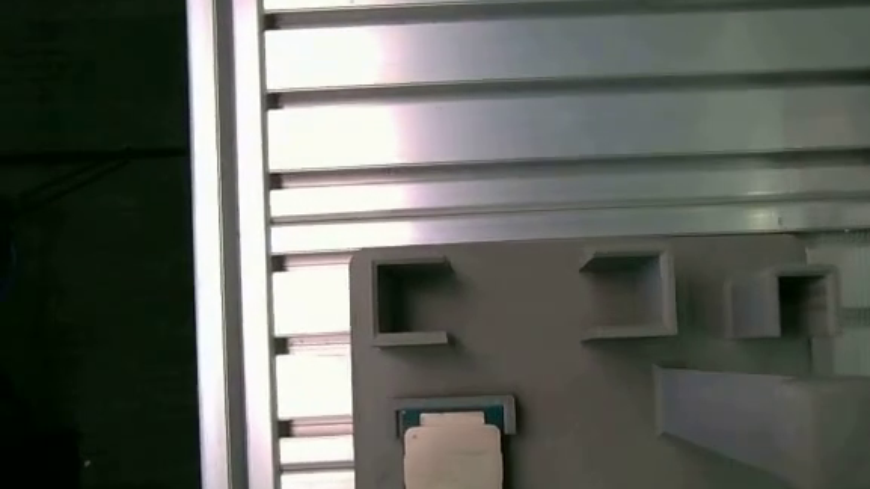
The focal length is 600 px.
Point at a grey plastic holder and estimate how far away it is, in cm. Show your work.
Location: (792, 299)
Endpoints: (726, 301), (839, 301)
Size in the image = 839 − 726 = 113 px
Physical size ≈ 4.7 cm
Depth = focal length × physical size ÷ size in the image = 600 × 4.7 ÷ 113 = 25.0 cm
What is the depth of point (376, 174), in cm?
29.2
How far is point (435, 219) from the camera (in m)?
0.290
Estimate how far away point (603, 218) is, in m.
0.291
